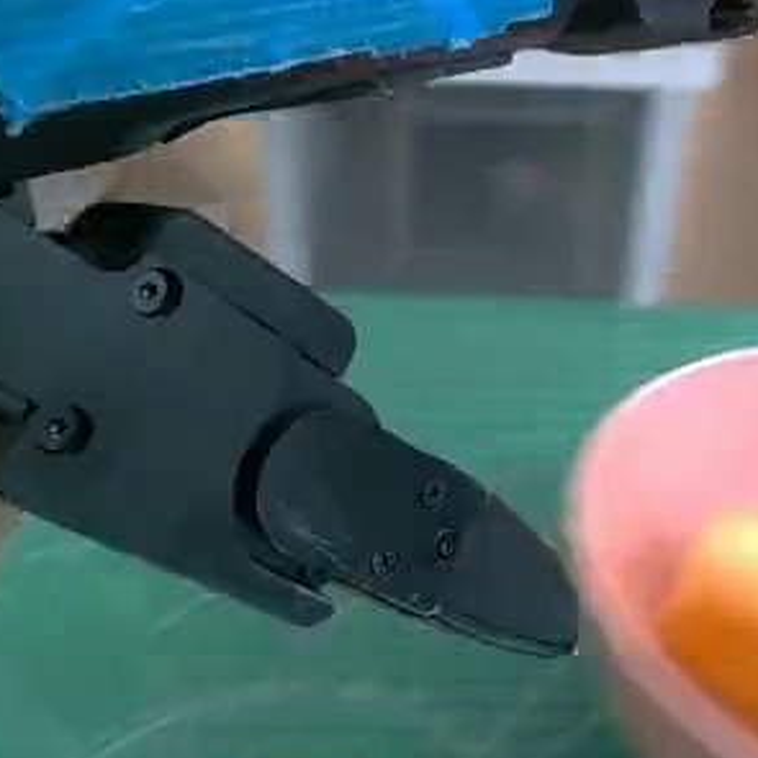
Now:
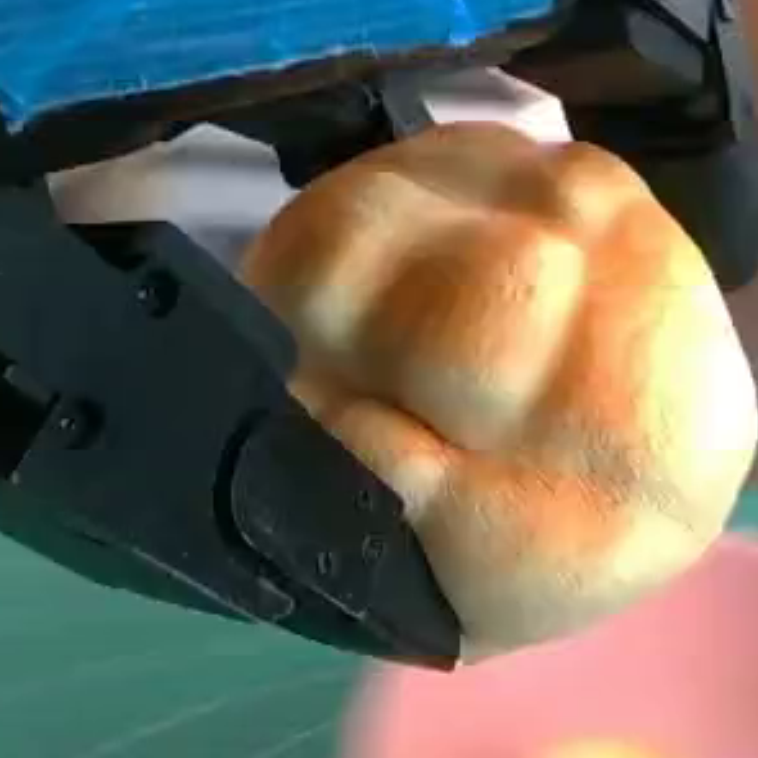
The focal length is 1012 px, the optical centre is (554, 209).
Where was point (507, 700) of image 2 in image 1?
[675, 481]
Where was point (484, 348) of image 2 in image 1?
moved
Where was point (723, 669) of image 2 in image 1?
out of view
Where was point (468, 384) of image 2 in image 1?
moved
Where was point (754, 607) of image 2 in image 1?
out of view
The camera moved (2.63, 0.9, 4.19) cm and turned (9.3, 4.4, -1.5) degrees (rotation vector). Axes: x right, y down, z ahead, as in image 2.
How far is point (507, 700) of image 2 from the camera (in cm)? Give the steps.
Same point in image 1: (675, 481)
Lens distortion: small
With the camera's turn undone = (675, 481) rotated by (-9.3, -4.4, 1.5) degrees = (592, 667)
Shift in x = 592 − 507 = 85 px
Pixels from centre = 592 − 554 = 38 px
Depth = (focal length × move right − pixels from centre × move ahead) / shift = (1012 × 2.63 − 38 × 4.19) / 85 = (2661.56 − 159.22) / 85 = 2502.34 / 85 = 29.4 cm
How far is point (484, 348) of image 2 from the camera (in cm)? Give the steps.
Same point in image 1: it moved, so can't triangulate
Estimated depth ≈ 12.1 cm
